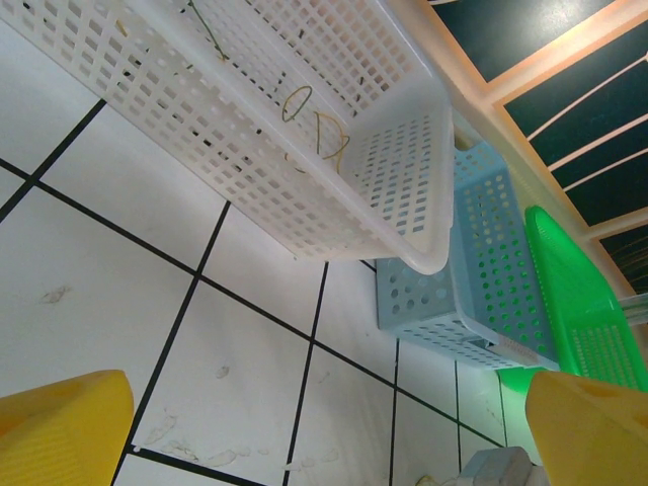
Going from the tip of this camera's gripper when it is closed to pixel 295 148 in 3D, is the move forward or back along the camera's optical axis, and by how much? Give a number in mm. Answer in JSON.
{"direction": "forward", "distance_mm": 97}

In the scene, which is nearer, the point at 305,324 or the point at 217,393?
the point at 217,393

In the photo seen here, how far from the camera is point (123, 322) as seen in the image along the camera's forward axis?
8.22 inches

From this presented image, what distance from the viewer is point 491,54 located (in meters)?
0.500

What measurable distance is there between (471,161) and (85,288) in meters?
0.494

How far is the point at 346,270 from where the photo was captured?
356 mm

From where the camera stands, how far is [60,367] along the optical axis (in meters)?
0.183

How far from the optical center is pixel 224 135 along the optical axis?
22.5 cm

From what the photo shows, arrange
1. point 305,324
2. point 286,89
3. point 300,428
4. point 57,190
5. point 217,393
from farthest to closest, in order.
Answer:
point 286,89
point 305,324
point 300,428
point 217,393
point 57,190

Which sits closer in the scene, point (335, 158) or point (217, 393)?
point (217, 393)

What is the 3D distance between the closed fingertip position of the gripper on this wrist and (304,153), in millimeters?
127

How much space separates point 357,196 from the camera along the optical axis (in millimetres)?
213

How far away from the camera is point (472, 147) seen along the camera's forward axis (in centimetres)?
53.1

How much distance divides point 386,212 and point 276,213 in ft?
0.318

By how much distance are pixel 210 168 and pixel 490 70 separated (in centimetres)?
42.7

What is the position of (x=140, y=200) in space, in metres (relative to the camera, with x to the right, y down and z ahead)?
(-0.110, -0.027, 0.241)

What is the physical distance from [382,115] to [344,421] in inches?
11.73

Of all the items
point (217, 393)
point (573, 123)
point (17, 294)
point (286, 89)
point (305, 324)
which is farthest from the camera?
point (573, 123)

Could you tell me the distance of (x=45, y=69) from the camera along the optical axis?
229mm

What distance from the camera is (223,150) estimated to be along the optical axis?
9.36 inches

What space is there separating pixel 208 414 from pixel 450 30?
49.6 centimetres

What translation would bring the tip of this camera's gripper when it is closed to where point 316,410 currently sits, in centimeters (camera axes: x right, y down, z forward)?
(-0.5, 8.0, 18.3)

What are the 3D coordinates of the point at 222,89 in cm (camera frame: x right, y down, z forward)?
(-4.4, -6.8, 17.5)

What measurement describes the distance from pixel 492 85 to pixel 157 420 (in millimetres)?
544

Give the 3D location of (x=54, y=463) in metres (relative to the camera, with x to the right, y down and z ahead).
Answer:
(-0.047, 0.038, 0.069)

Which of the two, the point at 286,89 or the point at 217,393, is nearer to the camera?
the point at 217,393

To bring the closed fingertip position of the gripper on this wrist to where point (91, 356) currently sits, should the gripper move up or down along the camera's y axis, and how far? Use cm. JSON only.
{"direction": "down", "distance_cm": 2.0}
